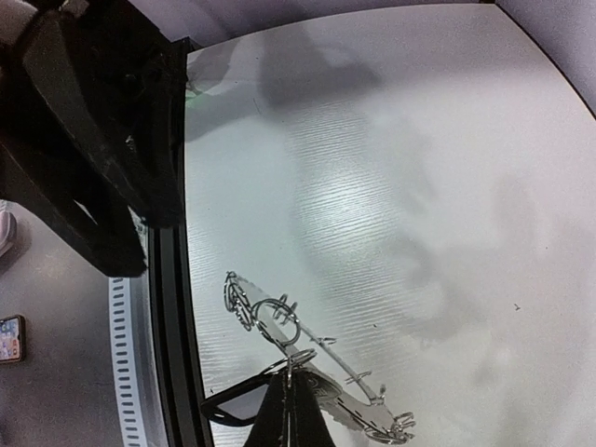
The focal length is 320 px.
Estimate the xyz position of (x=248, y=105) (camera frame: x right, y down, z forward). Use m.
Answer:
(-0.064, -0.182, 0.469)

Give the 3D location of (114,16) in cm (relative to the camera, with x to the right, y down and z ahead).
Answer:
(-7.1, -8.4, 9.7)

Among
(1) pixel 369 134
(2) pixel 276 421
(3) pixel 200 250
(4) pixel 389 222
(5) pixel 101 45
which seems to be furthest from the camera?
(1) pixel 369 134

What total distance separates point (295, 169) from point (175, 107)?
25.5cm

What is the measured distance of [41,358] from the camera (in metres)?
0.357

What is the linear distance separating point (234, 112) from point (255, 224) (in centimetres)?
19.6

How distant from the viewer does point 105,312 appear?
0.371 meters

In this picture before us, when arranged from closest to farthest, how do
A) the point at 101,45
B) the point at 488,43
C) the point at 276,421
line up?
the point at 276,421, the point at 101,45, the point at 488,43

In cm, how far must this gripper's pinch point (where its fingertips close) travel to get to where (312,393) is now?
1.7

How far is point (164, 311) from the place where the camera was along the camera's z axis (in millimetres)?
361

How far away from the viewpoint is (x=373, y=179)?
1.266 feet

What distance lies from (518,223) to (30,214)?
79.8 cm

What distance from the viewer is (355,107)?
0.435 meters

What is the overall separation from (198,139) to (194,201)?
108 millimetres

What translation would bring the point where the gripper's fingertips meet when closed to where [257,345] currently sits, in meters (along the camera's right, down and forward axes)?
(-0.035, 0.081, 0.236)

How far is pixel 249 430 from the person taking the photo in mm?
293

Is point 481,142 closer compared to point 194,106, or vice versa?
point 481,142

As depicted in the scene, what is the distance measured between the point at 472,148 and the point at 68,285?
0.618 m

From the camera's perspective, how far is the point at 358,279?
0.341m

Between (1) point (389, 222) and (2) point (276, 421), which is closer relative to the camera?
(2) point (276, 421)

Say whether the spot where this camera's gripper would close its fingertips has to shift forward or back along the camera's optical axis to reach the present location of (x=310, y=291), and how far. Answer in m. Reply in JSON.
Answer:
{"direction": "forward", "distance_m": 0.251}

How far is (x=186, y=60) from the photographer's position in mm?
551

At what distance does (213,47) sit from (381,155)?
402mm

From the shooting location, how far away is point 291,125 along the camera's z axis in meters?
0.439

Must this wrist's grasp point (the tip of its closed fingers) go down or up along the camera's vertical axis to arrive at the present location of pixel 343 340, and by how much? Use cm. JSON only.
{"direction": "down", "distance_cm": 7.1}

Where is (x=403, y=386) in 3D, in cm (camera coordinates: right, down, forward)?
(11.8, 17.0, 28.8)

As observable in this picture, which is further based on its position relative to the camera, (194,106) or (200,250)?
(194,106)
